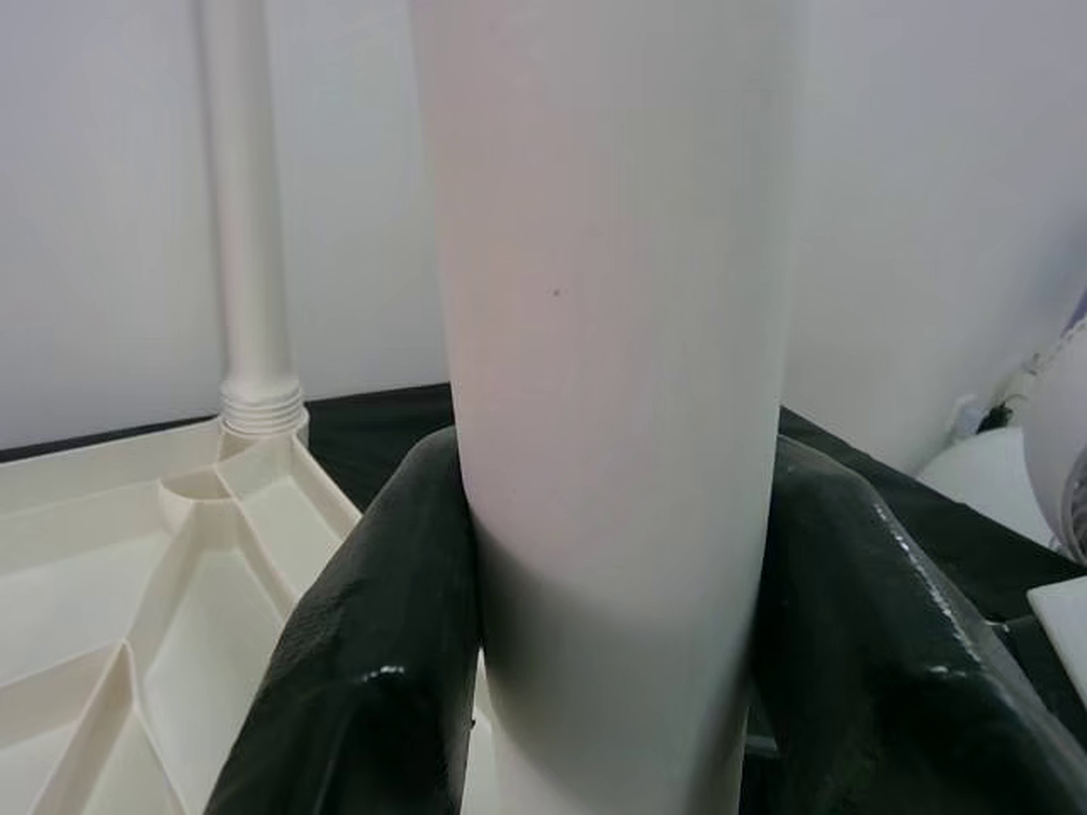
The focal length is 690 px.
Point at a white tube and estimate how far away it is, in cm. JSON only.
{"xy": [608, 134], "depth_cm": 5.6}
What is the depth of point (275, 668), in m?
0.061
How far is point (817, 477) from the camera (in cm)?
7.2
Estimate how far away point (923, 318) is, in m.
0.840
